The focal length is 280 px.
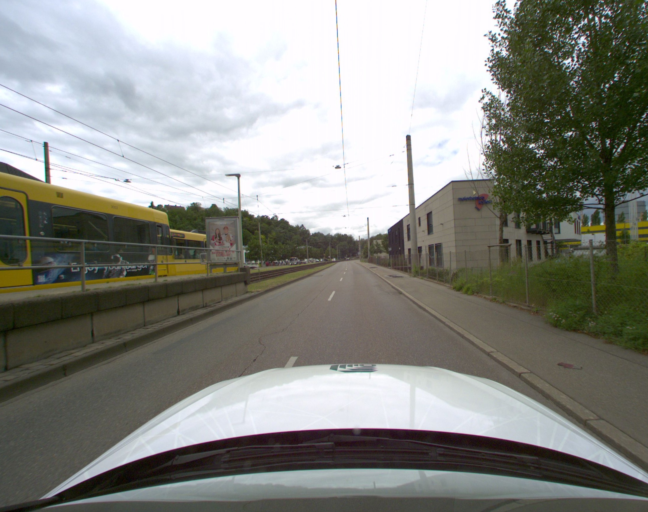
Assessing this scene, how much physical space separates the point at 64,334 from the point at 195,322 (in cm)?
271

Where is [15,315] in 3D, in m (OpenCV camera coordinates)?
(-4.05, 0.77, 4.15)

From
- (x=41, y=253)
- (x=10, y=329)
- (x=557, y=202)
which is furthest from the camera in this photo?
(x=41, y=253)

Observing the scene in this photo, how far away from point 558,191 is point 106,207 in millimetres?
11916

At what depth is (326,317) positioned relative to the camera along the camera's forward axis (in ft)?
24.5

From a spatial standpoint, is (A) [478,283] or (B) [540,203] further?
(A) [478,283]

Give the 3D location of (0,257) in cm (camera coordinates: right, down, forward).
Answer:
(-648, 3, 635)

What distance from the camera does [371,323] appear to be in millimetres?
6551

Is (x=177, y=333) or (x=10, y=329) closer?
(x=10, y=329)

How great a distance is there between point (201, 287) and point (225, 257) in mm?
4225

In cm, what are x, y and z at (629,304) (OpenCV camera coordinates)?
(507, 80, 425)

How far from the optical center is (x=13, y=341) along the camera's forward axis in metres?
4.19

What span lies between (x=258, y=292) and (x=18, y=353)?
8.18 meters

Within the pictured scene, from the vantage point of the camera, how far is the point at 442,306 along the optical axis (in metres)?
8.07

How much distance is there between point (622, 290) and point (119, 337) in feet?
30.3

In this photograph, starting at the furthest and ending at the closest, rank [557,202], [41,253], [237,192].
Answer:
[237,192] > [41,253] > [557,202]

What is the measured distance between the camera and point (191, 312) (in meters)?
8.06

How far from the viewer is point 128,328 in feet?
20.0

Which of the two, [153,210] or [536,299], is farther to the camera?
[153,210]

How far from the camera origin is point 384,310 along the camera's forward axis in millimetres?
8225

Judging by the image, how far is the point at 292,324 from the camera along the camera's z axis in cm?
683

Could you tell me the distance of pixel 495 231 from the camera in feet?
72.2

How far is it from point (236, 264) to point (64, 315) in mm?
7929
